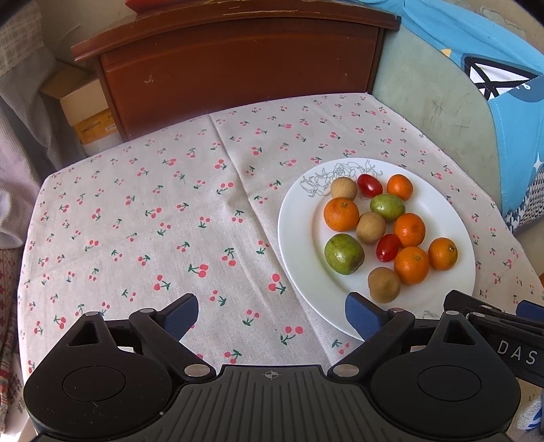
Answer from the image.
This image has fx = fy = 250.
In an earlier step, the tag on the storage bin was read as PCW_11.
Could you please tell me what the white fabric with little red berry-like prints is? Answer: A tablecloth
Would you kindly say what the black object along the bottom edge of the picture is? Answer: The robot's gripper
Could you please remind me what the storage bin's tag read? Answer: PCW_11
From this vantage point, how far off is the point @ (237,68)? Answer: ~30.3 cm
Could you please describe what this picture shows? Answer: A white plate of small red, orange, green and brown fruits sits on a patterned tablecloth, with black gripper parts in the foreground and a brown wooden piece of furniture behind.
